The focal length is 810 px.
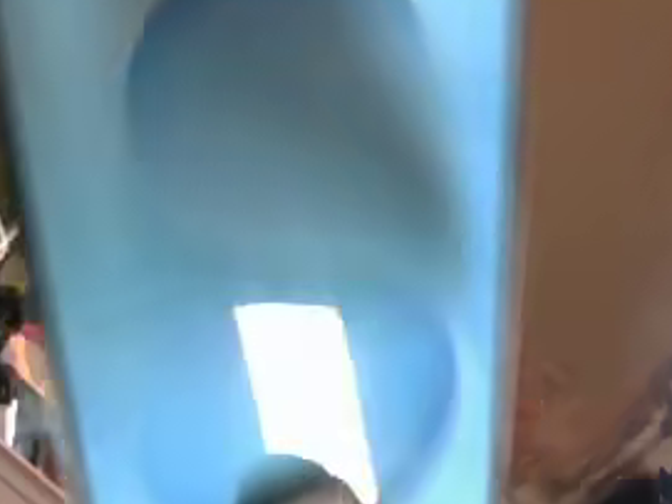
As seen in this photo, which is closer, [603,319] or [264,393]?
[264,393]

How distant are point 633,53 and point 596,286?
0.900ft

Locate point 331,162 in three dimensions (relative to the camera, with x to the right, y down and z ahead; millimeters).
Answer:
(-1, -13, 113)

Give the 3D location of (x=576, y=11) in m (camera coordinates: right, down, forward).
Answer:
(0.245, -0.246, 0.817)

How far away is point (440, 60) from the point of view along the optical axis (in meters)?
0.12

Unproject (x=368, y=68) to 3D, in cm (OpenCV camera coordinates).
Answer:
(0.4, -2.6, 11.1)

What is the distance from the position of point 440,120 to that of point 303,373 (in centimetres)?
4.4

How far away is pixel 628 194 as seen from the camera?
2.941 ft

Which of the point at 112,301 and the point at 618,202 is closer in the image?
the point at 112,301

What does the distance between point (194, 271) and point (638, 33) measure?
0.81 meters

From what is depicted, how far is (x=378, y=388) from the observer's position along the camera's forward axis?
0.13 metres

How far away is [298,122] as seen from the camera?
0.358 feet

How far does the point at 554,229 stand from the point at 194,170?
0.87 meters

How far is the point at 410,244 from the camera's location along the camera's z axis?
12.4 centimetres

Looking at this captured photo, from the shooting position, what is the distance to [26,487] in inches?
18.35

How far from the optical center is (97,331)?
109 millimetres

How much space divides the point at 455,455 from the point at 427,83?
68 millimetres

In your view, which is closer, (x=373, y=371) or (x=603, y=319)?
(x=373, y=371)

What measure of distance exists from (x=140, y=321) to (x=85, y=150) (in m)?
0.03

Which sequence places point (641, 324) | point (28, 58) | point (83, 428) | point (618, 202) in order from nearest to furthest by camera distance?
point (28, 58), point (83, 428), point (618, 202), point (641, 324)

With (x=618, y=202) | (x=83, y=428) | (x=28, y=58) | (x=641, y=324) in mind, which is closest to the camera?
(x=28, y=58)

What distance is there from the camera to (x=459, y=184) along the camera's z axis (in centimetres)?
12.3

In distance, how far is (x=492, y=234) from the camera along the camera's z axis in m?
0.13
